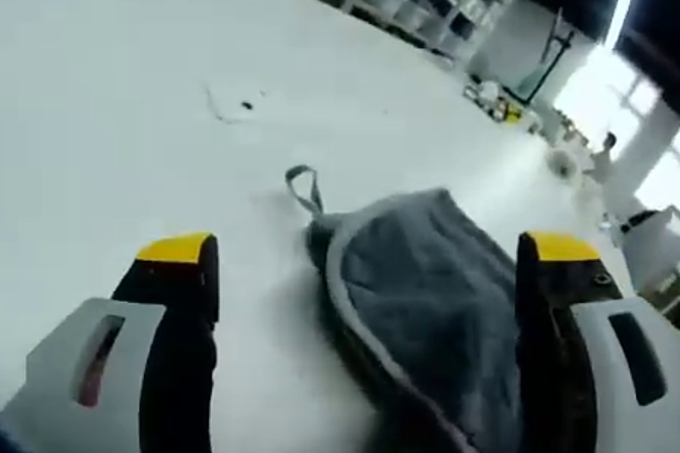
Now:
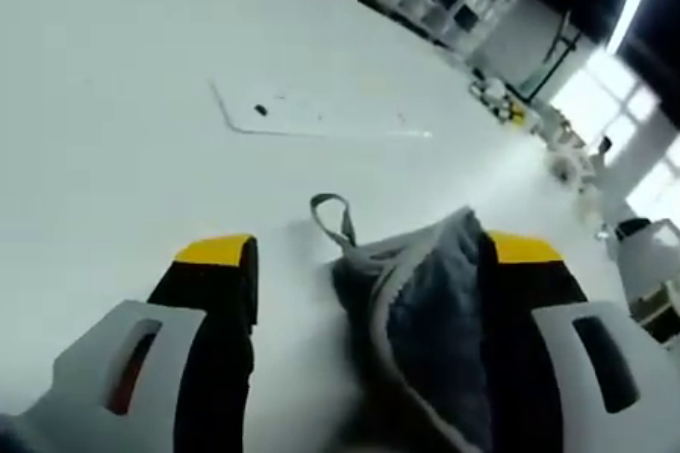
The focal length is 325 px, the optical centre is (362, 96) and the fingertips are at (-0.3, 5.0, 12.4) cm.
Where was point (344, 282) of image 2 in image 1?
[315, 243]
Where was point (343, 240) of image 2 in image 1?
[313, 206]
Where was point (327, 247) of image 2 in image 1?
[301, 214]
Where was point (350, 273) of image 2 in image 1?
[319, 234]
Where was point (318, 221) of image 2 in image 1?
[293, 192]
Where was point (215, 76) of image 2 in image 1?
[205, 76]
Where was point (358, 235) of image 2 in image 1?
[326, 202]
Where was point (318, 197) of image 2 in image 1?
[292, 171]
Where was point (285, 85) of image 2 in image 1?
[269, 83]
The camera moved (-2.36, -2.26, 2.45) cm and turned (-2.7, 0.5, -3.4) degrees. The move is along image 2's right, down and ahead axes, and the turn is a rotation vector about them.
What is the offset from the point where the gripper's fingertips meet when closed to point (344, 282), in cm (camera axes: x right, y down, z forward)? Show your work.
Same point in image 1: (315, 243)
Lens distortion: too large to triangulate
Estimated depth ≈ 15.3 cm
Right of the camera ≈ -1.0 cm
Down from the camera ≈ 10.0 cm
From the fingertips = (right, down, depth) - fingertips = (-1.0, 10.0, 15.3) - (-0.3, 5.0, 12.4) = (-0.7, 5.0, 2.9) cm
Between the fingers? no
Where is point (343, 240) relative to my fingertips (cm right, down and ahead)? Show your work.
Same point in image 1: (313, 206)
Lens distortion: too large to triangulate
Estimated depth ≈ 15.5 cm
Right of the camera ≈ -1.0 cm
Down from the camera ≈ 7.4 cm
From the fingertips = (right, down, depth) - fingertips = (-1.0, 7.4, 15.5) - (-0.3, 5.0, 12.4) = (-0.7, 2.4, 3.1) cm
Between the fingers? no
